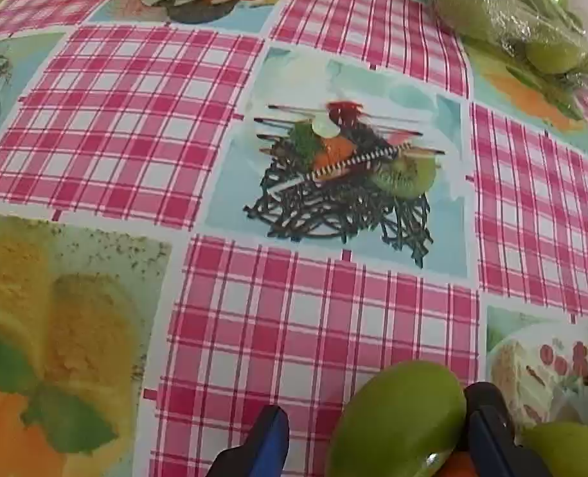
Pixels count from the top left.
The camera is separated from the green fruit at (398, 438) by 9.8cm.
The camera is separated from the bench at (311, 309) by 14.6cm.
The camera is separated from the spot at (560, 185) by 20.5cm.
